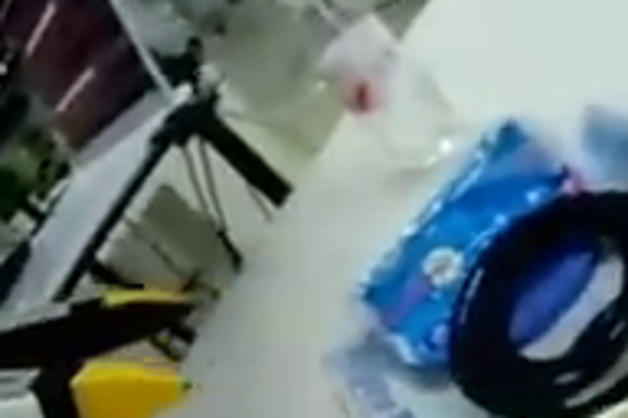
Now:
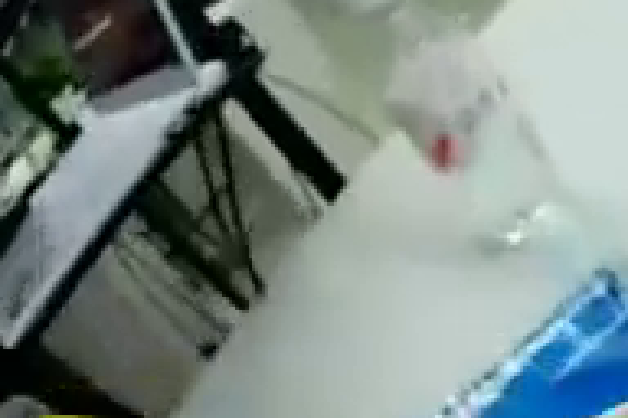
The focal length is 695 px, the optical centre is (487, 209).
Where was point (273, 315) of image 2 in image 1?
[252, 281]
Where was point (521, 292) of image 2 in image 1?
[435, 195]
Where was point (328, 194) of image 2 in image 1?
[279, 200]
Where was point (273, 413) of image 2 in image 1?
[258, 339]
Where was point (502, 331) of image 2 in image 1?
hidden
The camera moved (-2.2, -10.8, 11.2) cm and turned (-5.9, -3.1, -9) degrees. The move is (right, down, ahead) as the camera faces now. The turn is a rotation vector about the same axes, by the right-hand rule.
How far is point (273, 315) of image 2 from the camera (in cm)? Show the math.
Same point in image 1: (252, 281)
Lens distortion: too large to triangulate
Depth by eye ≈ 49.3 cm
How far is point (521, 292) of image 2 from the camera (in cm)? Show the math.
Same point in image 1: (435, 195)
Lens distortion: small
Corrected for the turn = (435, 195) rotated by (5.9, 3.1, 9) degrees = (481, 118)
Shift in y = 118 - 292 = -174 px
Pixels from centre = 118 - 209 = -91 px
Depth = (focal length · move down - pixels from centre · move ahead) / shift = (695 · (-10.8) - (-91) · 11.2) / (-174) = (-7506 - (-1019.2)) / (-174) = -6486.8 / (-174) = 37.3 cm
